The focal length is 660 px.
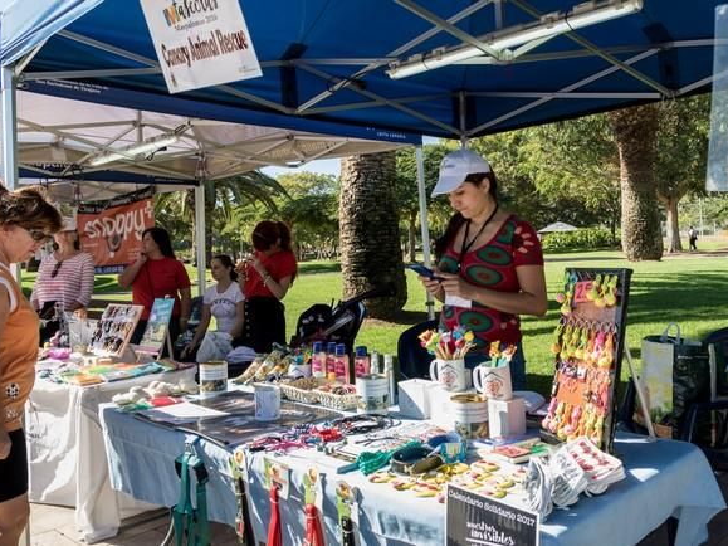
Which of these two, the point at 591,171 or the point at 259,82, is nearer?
the point at 259,82

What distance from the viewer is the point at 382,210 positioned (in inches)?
348

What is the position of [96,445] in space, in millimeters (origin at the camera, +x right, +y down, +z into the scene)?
(-1233, 796, 3052)

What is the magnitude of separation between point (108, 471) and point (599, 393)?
7.51 feet

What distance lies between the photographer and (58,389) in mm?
3233

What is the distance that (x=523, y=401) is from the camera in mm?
2060

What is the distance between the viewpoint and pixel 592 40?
3878 mm

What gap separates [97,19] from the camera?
324 centimetres

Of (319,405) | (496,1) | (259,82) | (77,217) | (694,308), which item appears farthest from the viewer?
(694,308)

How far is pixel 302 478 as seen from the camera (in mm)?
1863

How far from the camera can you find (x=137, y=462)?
8.38 feet

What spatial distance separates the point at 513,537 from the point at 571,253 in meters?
41.8

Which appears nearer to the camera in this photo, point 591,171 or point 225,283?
point 225,283

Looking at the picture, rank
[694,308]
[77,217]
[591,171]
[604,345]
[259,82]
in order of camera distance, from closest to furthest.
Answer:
1. [604,345]
2. [259,82]
3. [77,217]
4. [694,308]
5. [591,171]

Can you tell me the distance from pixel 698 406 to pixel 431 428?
3.62 feet

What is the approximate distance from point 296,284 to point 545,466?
63.9ft

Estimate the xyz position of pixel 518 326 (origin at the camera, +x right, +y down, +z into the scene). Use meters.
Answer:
(0.63, 0.22, 2.72)

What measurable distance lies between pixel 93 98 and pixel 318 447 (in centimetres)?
270

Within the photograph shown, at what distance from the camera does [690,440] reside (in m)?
2.58

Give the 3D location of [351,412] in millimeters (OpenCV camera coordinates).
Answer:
(-48, 524, 2504)

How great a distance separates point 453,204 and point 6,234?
1631 millimetres

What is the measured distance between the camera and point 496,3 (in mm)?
3292
